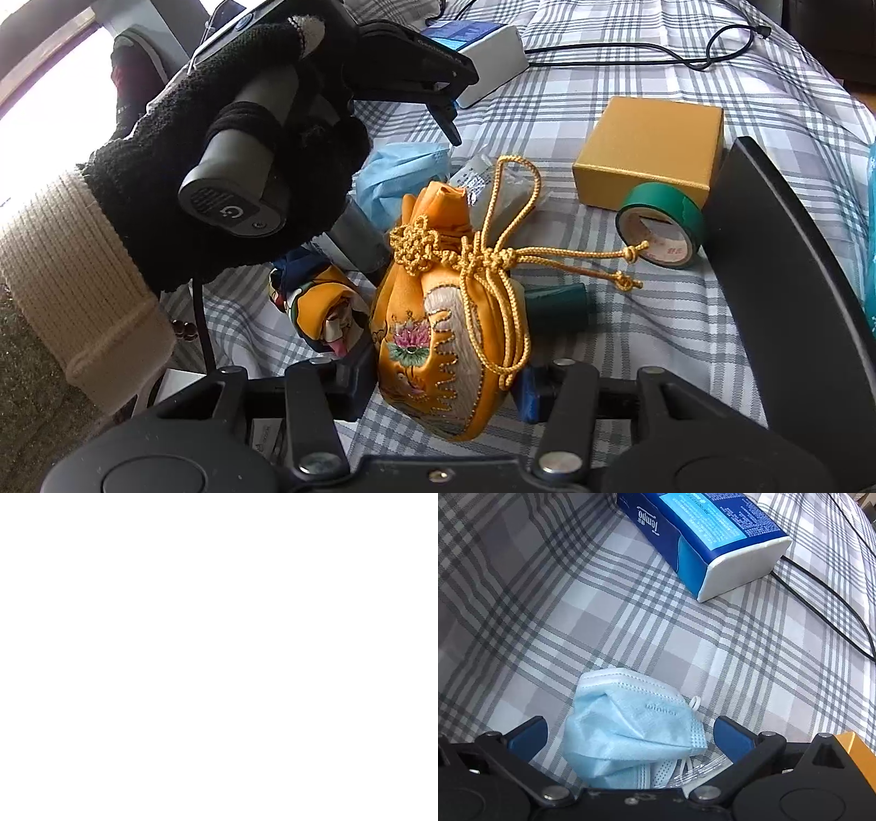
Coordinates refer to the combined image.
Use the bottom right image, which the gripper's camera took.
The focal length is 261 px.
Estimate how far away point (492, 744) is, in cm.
8.0
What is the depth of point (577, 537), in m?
0.227
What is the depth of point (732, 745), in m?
0.110
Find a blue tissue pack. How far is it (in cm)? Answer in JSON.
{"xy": [696, 524], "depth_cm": 17.8}
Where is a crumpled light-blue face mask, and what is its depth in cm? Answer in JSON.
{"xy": [630, 732], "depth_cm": 14.5}
